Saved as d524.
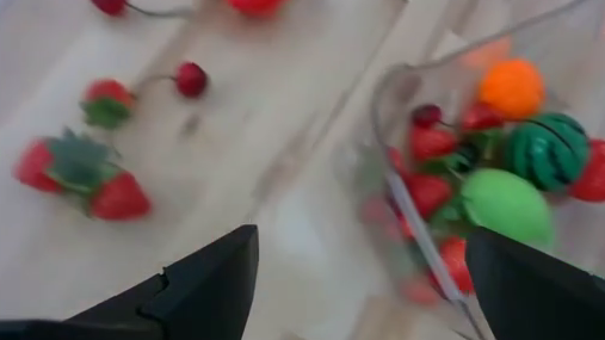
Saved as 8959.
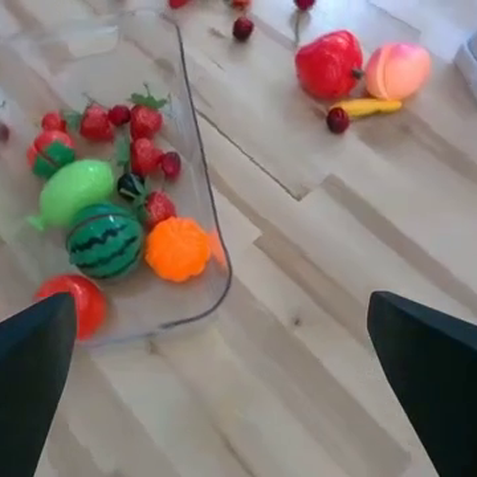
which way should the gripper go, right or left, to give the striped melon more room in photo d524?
left
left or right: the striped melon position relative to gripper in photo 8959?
left
